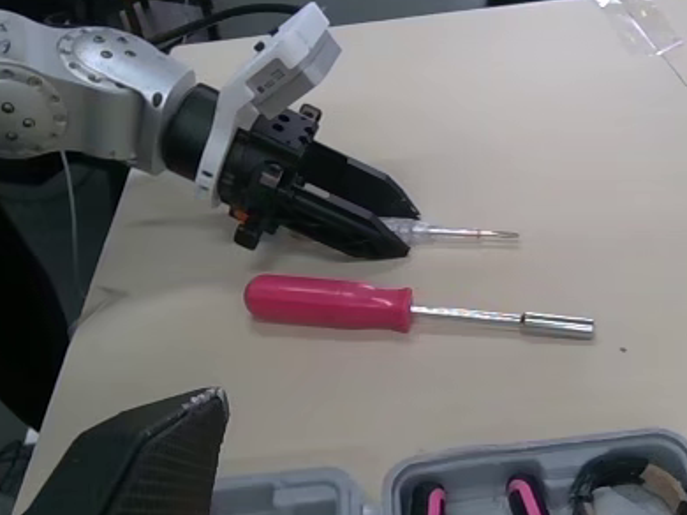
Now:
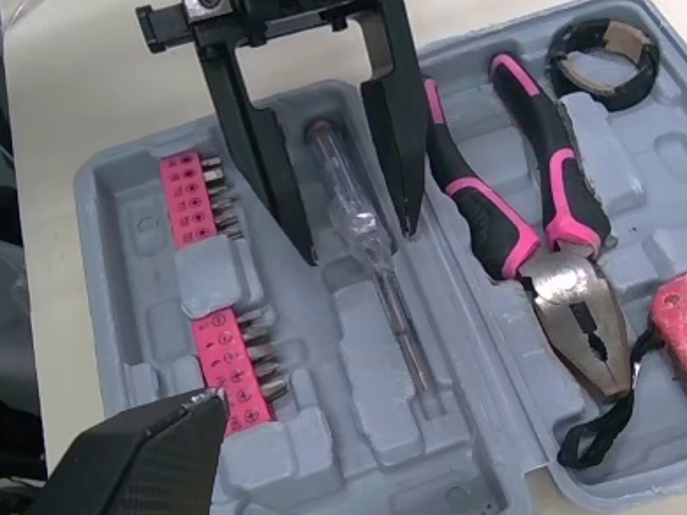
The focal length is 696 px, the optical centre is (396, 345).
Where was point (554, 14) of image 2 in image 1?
[586, 443]
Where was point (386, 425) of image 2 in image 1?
out of view
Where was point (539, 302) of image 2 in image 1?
out of view
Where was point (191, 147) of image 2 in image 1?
hidden
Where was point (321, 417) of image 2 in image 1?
out of view
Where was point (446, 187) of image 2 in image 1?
out of view
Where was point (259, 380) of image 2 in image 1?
out of view
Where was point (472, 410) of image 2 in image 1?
out of view
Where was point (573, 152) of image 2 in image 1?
out of view
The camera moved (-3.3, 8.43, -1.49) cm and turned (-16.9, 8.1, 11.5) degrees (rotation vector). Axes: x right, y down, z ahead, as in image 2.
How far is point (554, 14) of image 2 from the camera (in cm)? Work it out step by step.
Same point in image 1: (586, 443)
Lens distortion: small
Corrected for the turn = (586, 443) rotated by (16.9, -8.1, -11.5) degrees = (480, 208)
Disparity in y = 208 - 14 = 194 px
Pixels from centre = 208 - 345 = -137 px
Depth = (focal length * move down - pixels from centre * move ahead) / disparity = (696 * 8.43 - (-137) * (-1.49)) / 194 = (5867.28 - 204.13) / 194 = 5663.15 / 194 = 29.2 cm
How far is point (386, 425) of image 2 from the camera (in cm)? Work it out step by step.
Same point in image 1: out of view, so can't triangulate
Depth: about 22.1 cm
